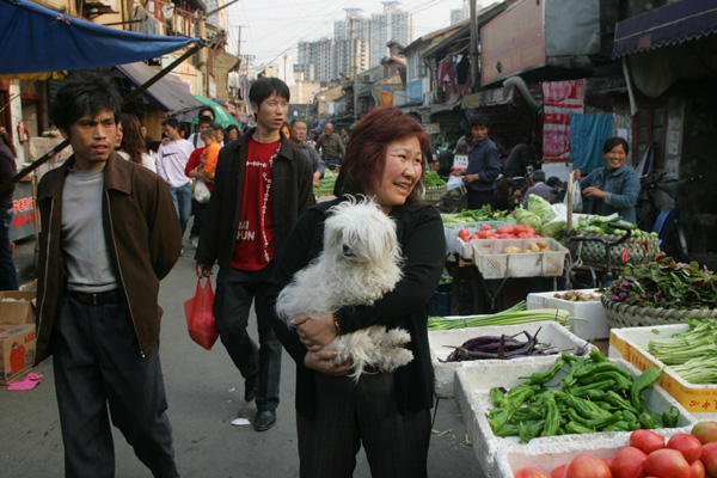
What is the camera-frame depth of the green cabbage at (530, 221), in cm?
591.8
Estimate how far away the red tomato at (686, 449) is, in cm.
188.2
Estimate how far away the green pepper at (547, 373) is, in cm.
279.1
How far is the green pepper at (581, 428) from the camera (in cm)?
230.1
